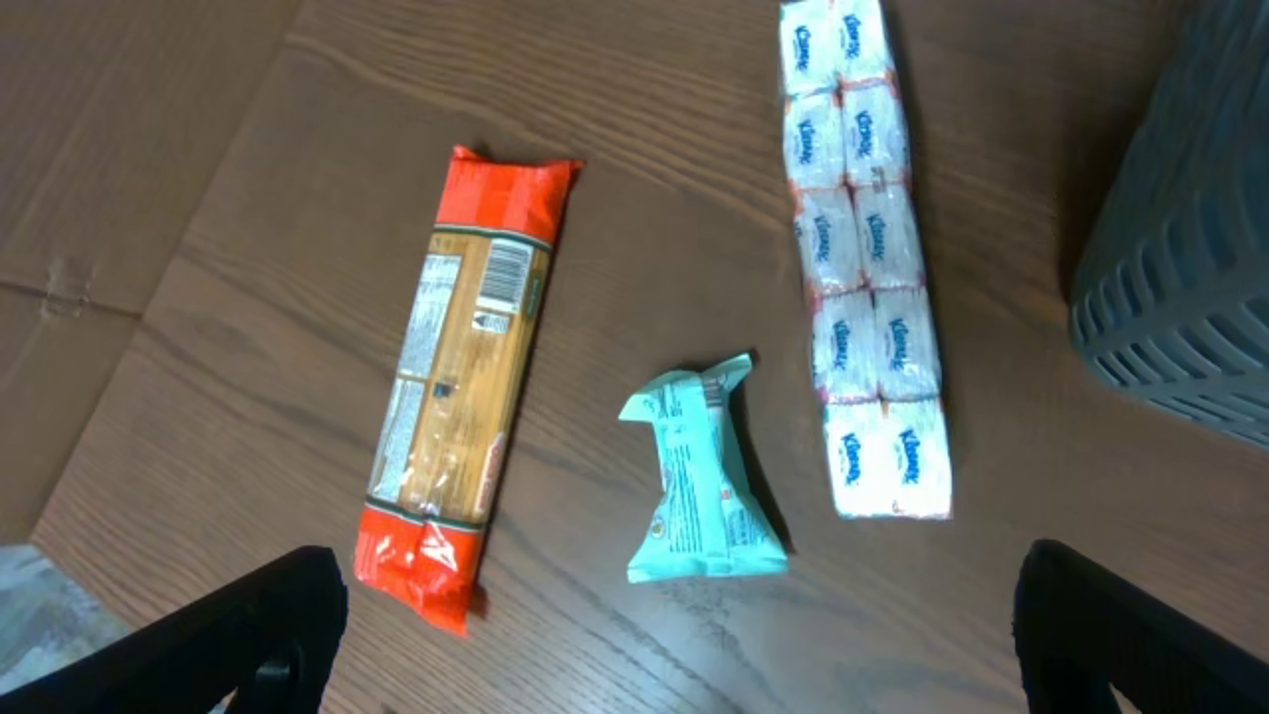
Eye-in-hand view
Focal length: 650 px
In a mirrored copy of this image, which would be further left, the red-ended pasta pack or the small teal packet at (x=698, y=476)? -> the small teal packet
Should I advise someone starting from the red-ended pasta pack to search to the right in the image for the small teal packet at (x=698, y=476)? -> yes
